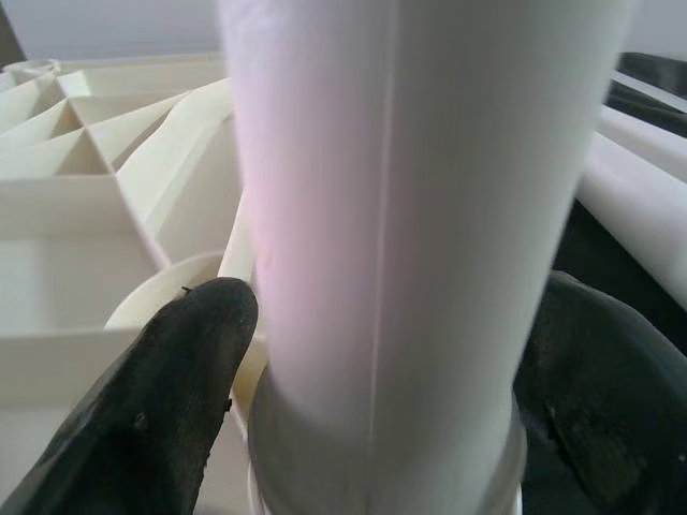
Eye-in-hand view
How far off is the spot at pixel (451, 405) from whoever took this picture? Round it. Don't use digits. six centimetres
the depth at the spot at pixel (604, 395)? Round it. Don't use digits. seven centimetres
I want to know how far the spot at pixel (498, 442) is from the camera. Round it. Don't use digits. seven centimetres
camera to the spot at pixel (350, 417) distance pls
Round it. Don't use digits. six centimetres
